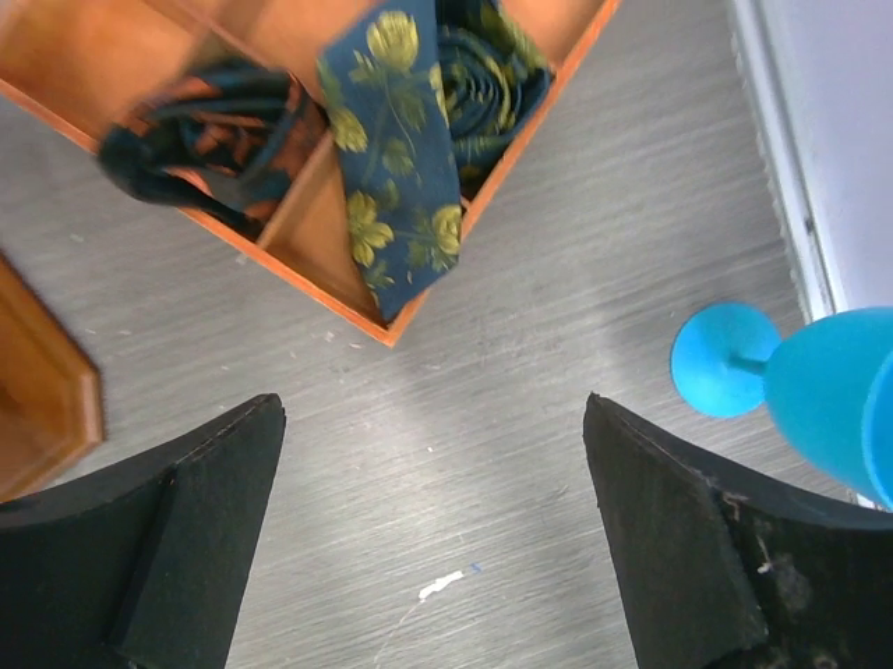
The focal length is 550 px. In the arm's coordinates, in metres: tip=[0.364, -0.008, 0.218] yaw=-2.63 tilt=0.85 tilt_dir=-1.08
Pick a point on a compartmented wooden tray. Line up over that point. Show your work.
Compartmented wooden tray: pixel (78, 59)
Where the gripper would land: (428, 360)
Gap right in the picture ≈ -0.203 m
Gap up in the picture ≈ 0.177 m
Picture right, in the arm's axes = (cos(yaw), sin(yaw)) = (cos(-2.63), sin(-2.63)) = (-0.872, -0.490)
Picture up, in the arm's axes = (-sin(yaw), cos(yaw)) = (0.490, -0.872)
Move = gap right · picture right + gap up · picture up = -0.203 · (-0.872, -0.490) + 0.177 · (0.490, -0.872) = (0.264, -0.055) m
New position = tip + move = (0.364, -0.008) + (0.264, -0.055) = (0.628, -0.063) m
Distance to move = √(0.264² + (-0.055)²) = 0.270 m
Already lined up (within 0.02 m)? 0.270 ≥ 0.02, so no
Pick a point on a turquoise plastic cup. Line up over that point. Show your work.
Turquoise plastic cup: pixel (829, 375)
Where the gripper would land: (428, 360)
Gap right in the picture ≈ 0.157 m
Gap up in the picture ≈ 0.002 m
Picture right, in the arm's axes = (cos(yaw), sin(yaw)) = (cos(-2.63), sin(-2.63)) = (-0.872, -0.490)
Picture up, in the arm's axes = (-sin(yaw), cos(yaw)) = (0.490, -0.872)
Move = gap right · picture right + gap up · picture up = 0.157 · (-0.872, -0.490) + 0.002 · (0.490, -0.872) = (-0.136, -0.079) m
New position = tip + move = (0.364, -0.008) + (-0.136, -0.079) = (0.228, -0.087) m
Distance to move = √((-0.136)² + (-0.079)²) = 0.157 m
Already lined up (within 0.02 m)? 0.157 ≥ 0.02, so no
